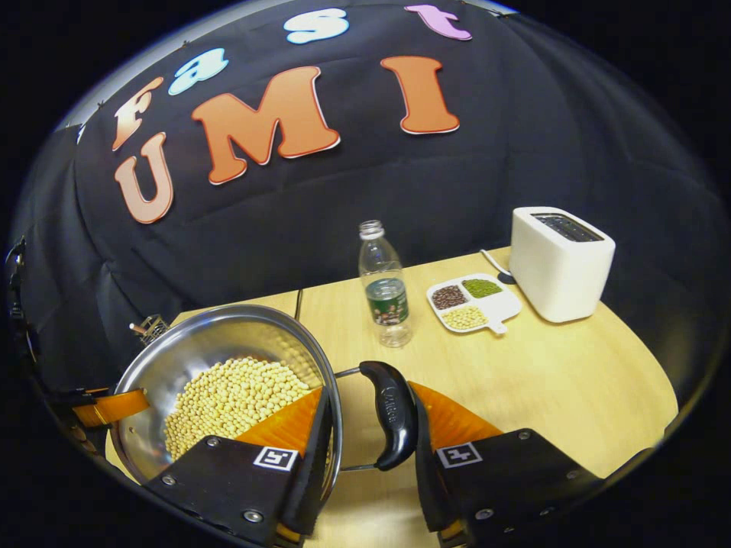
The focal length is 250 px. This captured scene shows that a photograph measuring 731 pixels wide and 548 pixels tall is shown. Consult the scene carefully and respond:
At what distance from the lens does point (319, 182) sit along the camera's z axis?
1.813 ft

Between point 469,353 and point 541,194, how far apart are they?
25.27 inches

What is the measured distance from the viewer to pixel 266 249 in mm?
638

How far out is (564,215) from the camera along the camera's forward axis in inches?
13.83

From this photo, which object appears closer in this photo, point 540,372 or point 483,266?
point 540,372

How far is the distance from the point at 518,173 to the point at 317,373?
75.0 cm

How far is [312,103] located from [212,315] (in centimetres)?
55.1

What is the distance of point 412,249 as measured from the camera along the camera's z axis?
681 millimetres

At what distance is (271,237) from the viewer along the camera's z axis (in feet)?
2.038

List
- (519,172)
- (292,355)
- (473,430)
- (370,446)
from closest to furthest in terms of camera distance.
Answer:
(473,430)
(292,355)
(370,446)
(519,172)

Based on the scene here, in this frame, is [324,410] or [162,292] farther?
[162,292]

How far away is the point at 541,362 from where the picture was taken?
0.262 m

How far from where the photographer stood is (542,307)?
0.316m

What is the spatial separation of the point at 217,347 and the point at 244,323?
6.0 centimetres

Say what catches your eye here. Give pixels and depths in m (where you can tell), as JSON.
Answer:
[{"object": "water bottle", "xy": [385, 285]}, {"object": "pot", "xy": [217, 381], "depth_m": 0.198}, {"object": "white toaster", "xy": [561, 262], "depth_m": 0.259}]

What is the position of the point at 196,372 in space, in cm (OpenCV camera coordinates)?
(-19.3, 12.6, 20.7)

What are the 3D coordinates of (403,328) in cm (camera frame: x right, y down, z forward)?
(6.0, 9.6, 36.6)

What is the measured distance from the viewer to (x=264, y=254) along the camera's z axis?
646 mm
